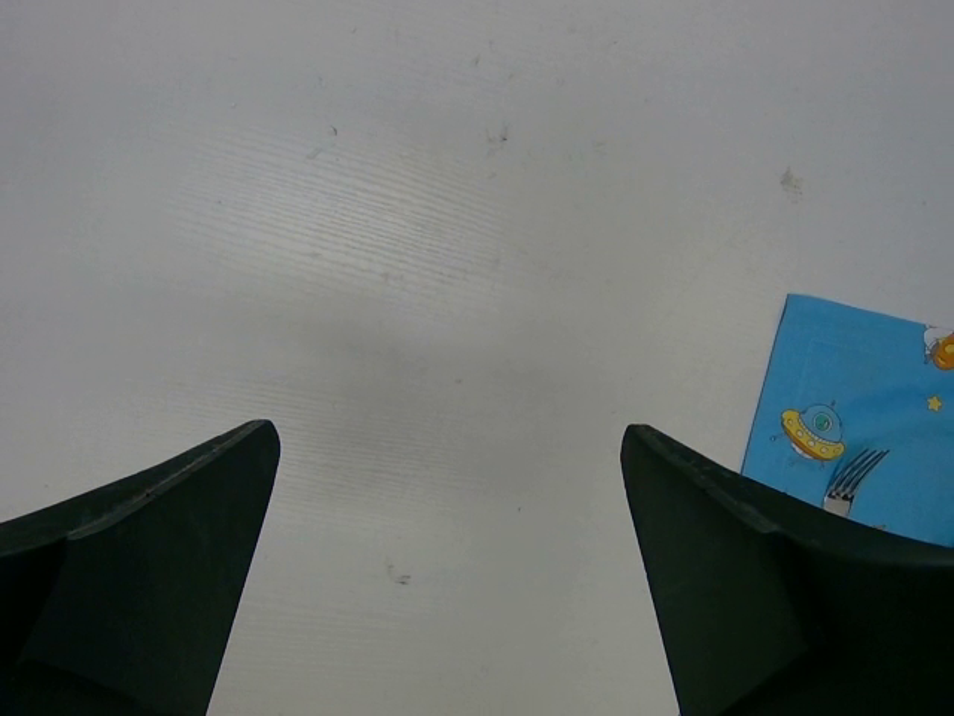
Q: From the tips of the fingers, how far forward along the approach axis is the fork @ (842, 488)?
A: 11.6 cm
Q: How far to the side of the end effector does the fork @ (842, 488) lie?
A: right: 27.3 cm
Q: Exercise: find the lateral displacement from the fingertips to the cloth @ (853, 425).
A: right: 27.6 cm
Q: how far forward must the claw go to be level with the cloth @ (853, 425)
A: 14.8 cm
